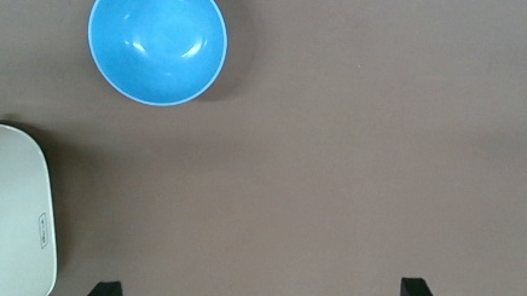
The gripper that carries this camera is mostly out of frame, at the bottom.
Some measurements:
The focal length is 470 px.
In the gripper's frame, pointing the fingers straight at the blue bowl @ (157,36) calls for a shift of 13 cm to the left and 11 cm up.
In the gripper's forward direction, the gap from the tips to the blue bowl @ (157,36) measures 34 cm.
